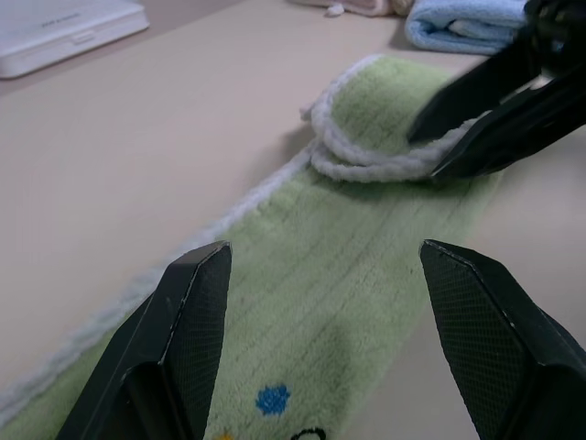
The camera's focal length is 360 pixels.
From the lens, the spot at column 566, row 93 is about 6 in away.
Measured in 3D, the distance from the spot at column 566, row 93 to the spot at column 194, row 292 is 6 in.
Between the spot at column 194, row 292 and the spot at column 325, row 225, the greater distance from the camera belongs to the spot at column 325, row 225.
